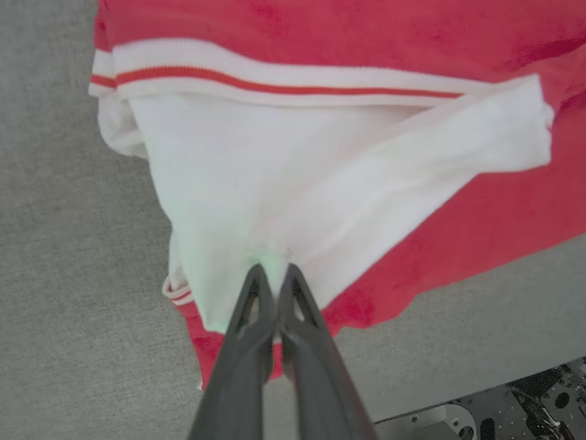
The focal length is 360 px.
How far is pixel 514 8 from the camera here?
185 mm

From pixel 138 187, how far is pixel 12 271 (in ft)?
0.249

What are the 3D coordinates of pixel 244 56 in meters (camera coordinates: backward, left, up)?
(-0.148, 0.020, 0.068)

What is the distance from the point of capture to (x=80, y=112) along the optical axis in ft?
0.534

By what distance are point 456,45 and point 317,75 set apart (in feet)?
0.254

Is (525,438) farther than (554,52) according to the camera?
Yes

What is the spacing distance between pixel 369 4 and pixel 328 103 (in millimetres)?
56

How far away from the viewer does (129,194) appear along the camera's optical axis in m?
0.170

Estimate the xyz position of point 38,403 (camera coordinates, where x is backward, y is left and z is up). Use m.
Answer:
(-0.185, 0.138, -0.099)

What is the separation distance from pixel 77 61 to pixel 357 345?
0.729 feet

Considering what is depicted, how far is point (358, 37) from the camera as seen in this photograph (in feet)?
0.548

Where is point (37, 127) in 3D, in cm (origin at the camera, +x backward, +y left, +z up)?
(-16.2, 12.0, 4.4)

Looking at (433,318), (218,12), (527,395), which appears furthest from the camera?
(527,395)

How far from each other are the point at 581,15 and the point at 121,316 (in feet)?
0.962

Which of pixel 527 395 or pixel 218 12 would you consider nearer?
pixel 218 12

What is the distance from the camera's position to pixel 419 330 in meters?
0.239

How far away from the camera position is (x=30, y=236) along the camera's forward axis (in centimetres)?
16.8

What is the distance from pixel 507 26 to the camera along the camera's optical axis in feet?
0.607

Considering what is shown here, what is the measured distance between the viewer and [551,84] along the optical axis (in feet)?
0.590

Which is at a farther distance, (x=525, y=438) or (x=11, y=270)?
(x=525, y=438)

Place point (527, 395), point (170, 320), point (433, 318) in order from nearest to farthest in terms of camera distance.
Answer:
point (170, 320) < point (433, 318) < point (527, 395)

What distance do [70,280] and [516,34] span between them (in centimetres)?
26.0

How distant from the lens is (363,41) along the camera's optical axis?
0.168 metres
